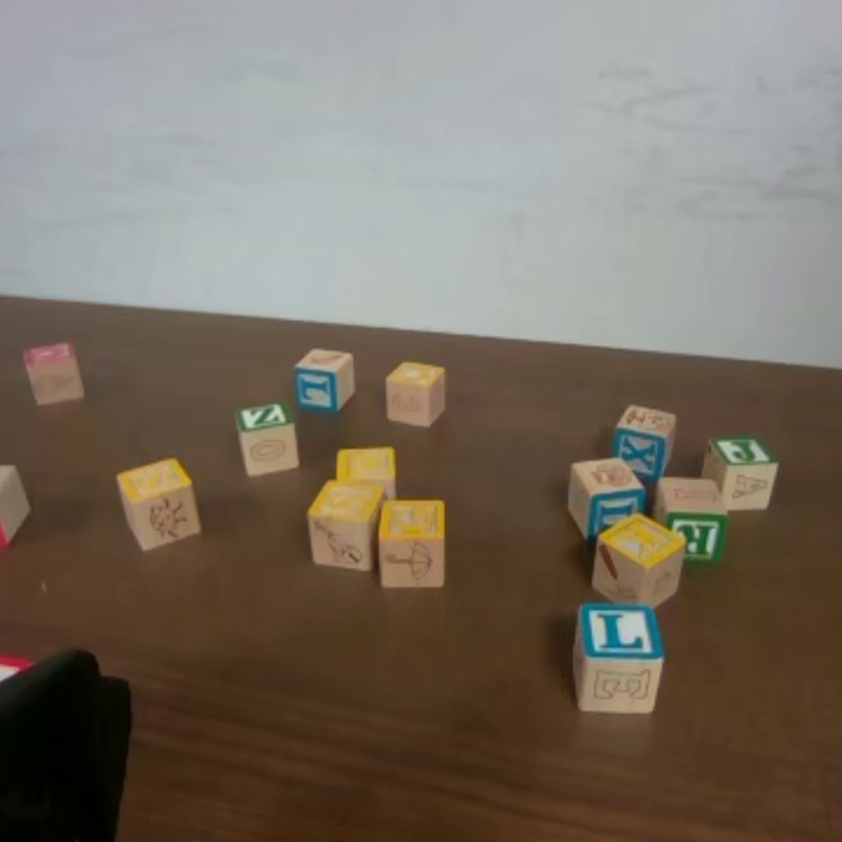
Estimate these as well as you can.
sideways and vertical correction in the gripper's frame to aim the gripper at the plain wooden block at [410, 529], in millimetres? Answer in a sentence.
Aligning the claw with the plain wooden block at [410, 529] in the gripper frame takes 34 mm left and 126 mm down.
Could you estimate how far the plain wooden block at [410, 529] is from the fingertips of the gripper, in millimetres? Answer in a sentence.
The Euclidean distance from the gripper fingertips to the plain wooden block at [410, 529] is 267 mm.
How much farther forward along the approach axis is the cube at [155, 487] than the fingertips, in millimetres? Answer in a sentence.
Along the tool axis, the cube at [155, 487] sits beyond the tool tip by 261 mm.
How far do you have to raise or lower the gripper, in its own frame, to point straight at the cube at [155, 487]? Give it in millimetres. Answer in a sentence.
The up/down move of the end effector in its own frame that lines it up with the cube at [155, 487] is 120 mm down.
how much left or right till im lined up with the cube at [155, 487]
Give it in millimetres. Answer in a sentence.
The left-right offset of the cube at [155, 487] with respect to the end effector is 166 mm left.
